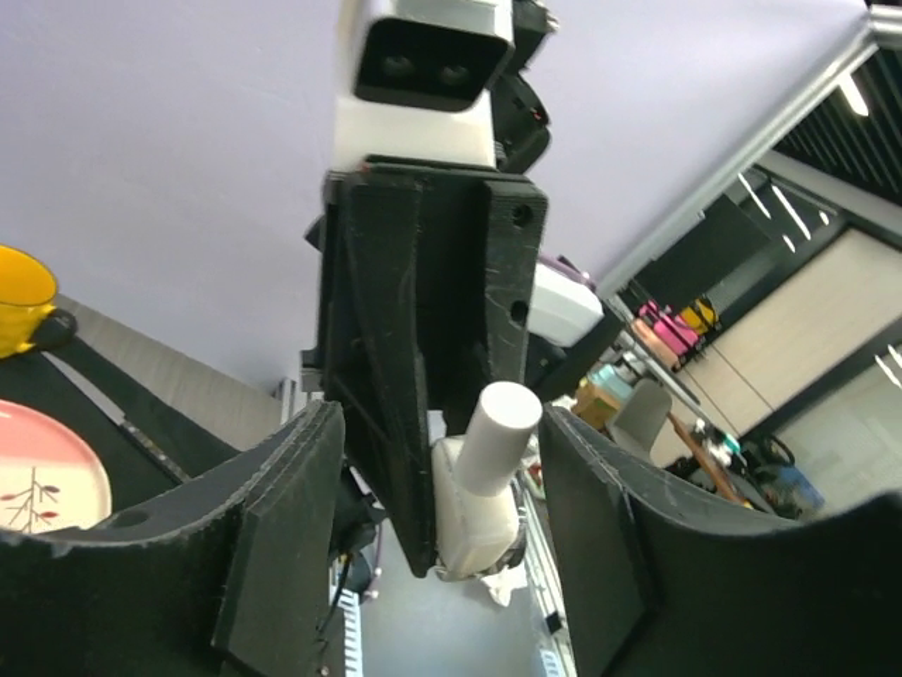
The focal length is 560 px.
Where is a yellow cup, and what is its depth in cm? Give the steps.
Position in the image: (26, 281)
Opposite edges: (28, 255), (28, 349)
Span in pixels = 349 - 255 = 94 px
Actual span ≈ 9.6 cm
Depth = focal length · actual span / span in pixels = 560 · 9.6 / 94 = 57.2 cm
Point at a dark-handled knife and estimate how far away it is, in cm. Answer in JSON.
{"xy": [110, 409], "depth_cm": 60.5}
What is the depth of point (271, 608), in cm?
8.4
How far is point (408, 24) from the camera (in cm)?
14.9
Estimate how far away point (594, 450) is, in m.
0.101
